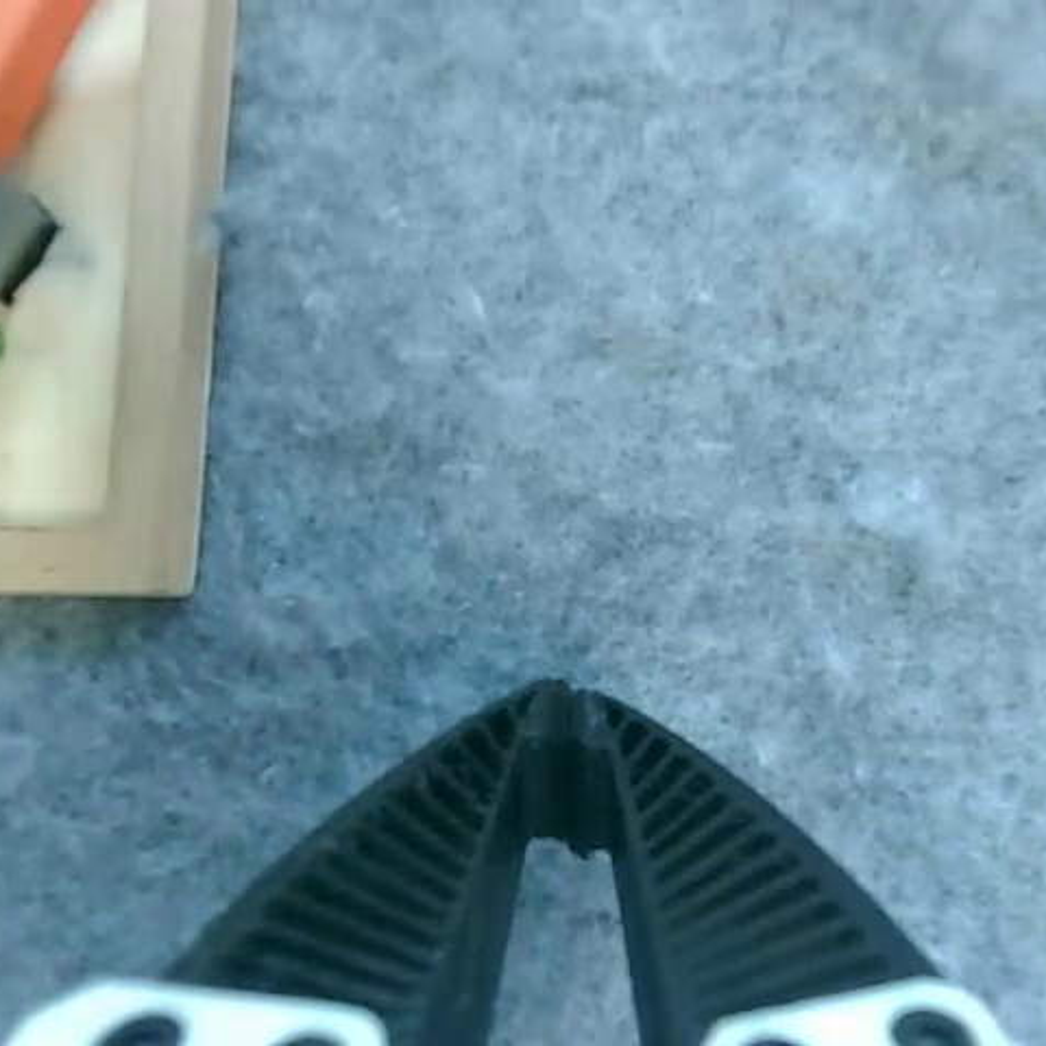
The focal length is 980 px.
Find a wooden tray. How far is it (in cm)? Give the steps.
Position in the image: (57, 478)
Edges: (49, 594), (86, 94)
Size in pixels = sqrt((86 - 49)^2 + (594 - 94)^2) = 501 px
Physical size ≈ 7.7 cm
Depth = focal length * physical size / size in pixels = 980 * 7.7 / 501 = 15.1 cm
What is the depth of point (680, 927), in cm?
8.7
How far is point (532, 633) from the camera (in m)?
0.135
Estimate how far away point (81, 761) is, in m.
0.140
